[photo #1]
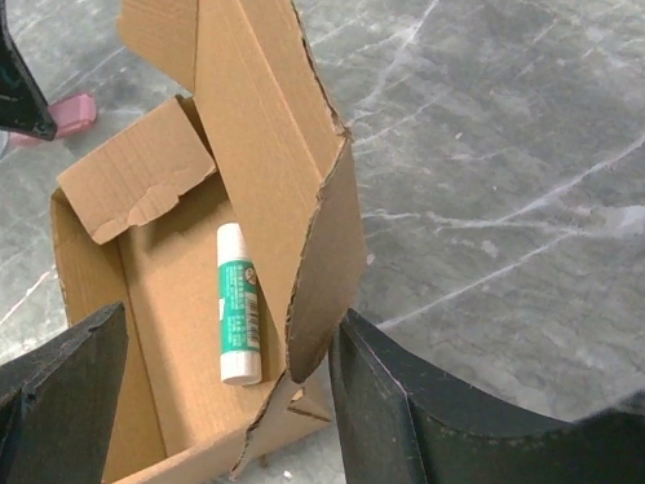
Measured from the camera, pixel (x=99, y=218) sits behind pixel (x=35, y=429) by 9 in.
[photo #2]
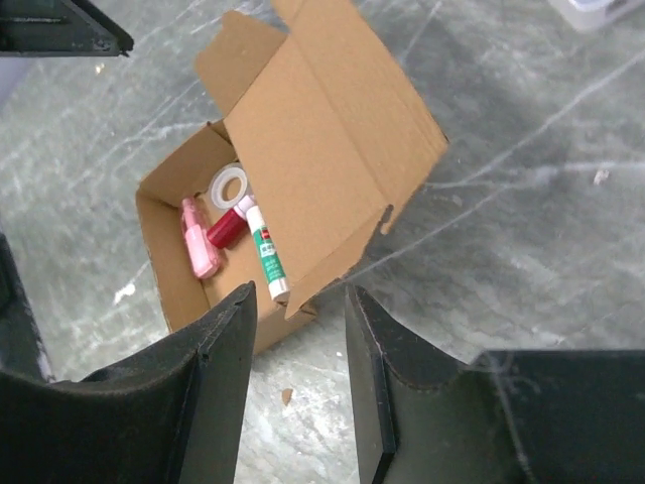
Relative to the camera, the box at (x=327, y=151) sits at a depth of 11 in.
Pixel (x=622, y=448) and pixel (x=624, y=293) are 10 in apart.
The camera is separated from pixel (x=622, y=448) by 1 in.
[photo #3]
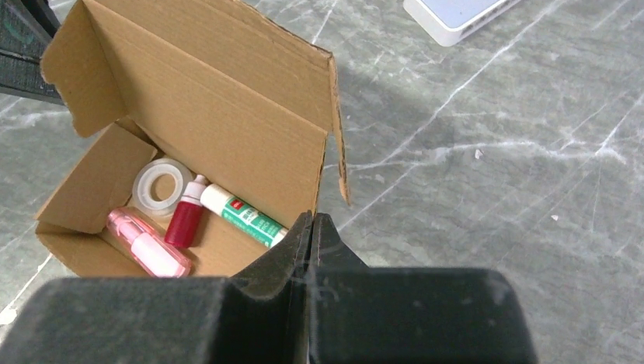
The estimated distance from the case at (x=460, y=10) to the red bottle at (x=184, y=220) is 12 in.
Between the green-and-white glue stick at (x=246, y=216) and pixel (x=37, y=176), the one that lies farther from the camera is pixel (x=37, y=176).
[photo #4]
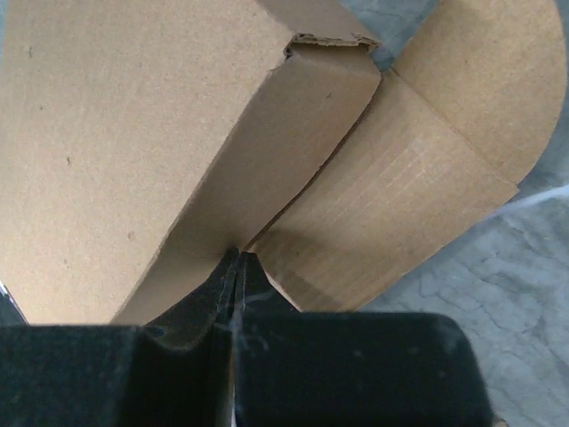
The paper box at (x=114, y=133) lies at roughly 4 in from the camera.
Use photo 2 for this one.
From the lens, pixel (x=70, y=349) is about 18 in away.
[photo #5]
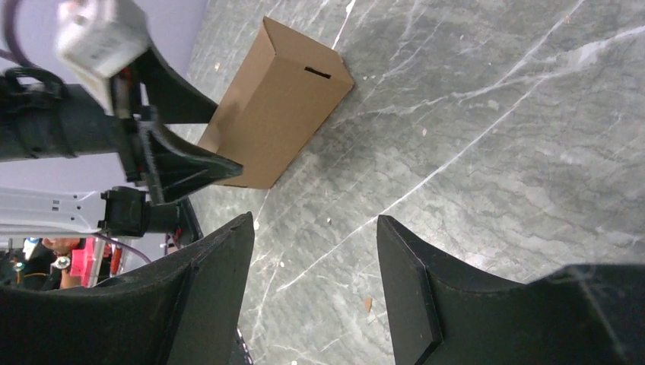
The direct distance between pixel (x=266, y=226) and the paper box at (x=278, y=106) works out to 7 in.
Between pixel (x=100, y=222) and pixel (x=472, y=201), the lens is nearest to pixel (x=472, y=201).
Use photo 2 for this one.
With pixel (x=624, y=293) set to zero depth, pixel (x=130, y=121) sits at 11 in.
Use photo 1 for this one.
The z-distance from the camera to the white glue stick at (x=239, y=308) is 11 in.
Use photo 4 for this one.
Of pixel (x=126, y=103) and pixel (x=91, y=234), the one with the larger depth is pixel (x=91, y=234).
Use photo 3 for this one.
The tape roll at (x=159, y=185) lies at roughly 11 in from the camera.
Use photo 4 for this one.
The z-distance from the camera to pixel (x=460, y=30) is 4 in.
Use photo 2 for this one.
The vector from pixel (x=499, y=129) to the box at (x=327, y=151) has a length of 5 in.
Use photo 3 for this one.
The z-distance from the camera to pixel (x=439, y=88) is 12 in.
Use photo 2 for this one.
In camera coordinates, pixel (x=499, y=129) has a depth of 12 in.
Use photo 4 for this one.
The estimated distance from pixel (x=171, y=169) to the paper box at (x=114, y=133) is 1 in.
